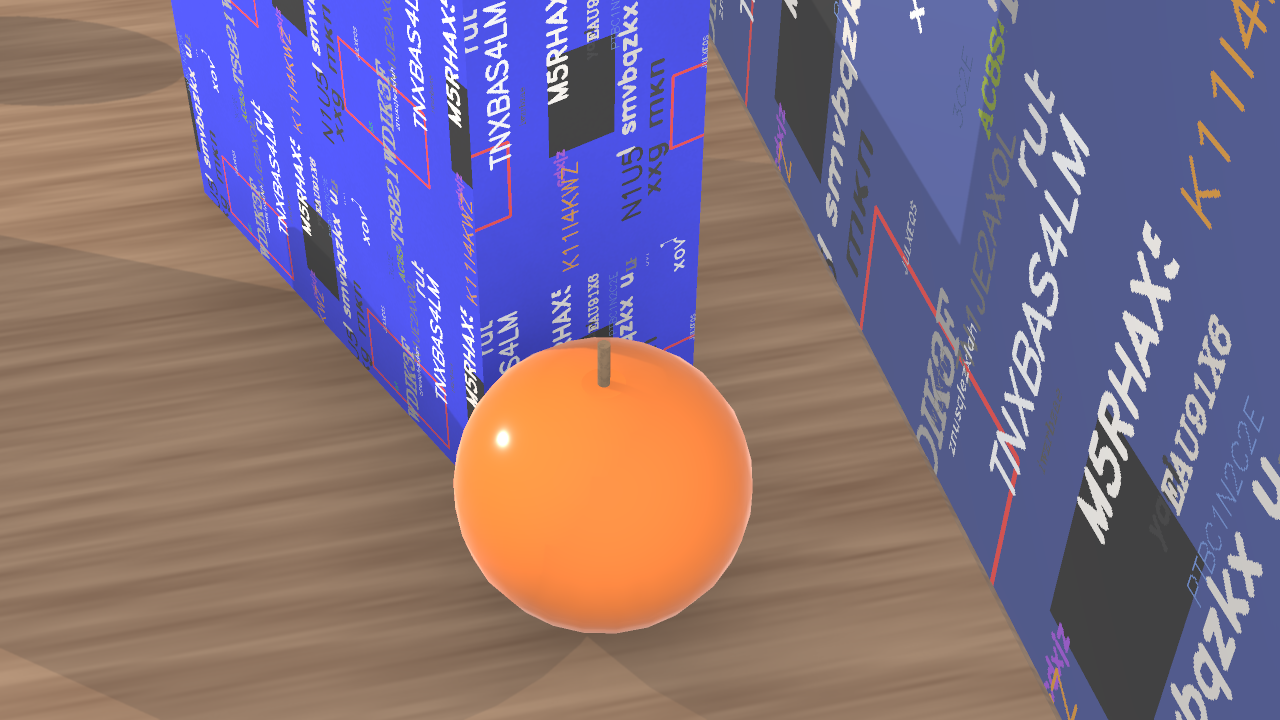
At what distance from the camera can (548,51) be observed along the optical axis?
0.350 m

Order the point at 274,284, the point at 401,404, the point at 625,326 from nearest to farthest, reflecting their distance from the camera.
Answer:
the point at 625,326
the point at 401,404
the point at 274,284

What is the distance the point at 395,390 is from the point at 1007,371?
6.71 inches

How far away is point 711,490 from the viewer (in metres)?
0.362

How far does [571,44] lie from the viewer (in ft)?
1.157

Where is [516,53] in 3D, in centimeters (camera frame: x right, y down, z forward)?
(-2.3, -5.7, 34.6)

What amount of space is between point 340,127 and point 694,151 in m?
0.077

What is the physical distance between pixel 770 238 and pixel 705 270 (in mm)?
22

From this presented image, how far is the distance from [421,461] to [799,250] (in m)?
0.121

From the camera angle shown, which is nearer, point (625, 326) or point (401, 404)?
point (625, 326)

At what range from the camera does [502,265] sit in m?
0.376

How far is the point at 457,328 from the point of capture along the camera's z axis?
392 mm

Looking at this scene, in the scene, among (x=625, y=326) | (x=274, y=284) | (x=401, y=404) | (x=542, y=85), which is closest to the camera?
(x=542, y=85)

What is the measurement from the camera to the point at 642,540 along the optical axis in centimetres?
35.6

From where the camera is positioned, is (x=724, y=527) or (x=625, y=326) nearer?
(x=724, y=527)

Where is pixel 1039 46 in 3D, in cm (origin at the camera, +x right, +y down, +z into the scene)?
(9.7, -7.6, 45.3)

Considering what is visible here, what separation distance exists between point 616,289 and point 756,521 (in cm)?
6.1

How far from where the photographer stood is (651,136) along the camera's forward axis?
381 millimetres

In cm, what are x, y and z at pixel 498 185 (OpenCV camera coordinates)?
(-2.7, -3.4, 36.2)

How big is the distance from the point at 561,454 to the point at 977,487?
21.7cm

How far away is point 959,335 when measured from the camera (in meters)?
0.536

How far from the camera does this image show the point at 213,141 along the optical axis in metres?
0.477
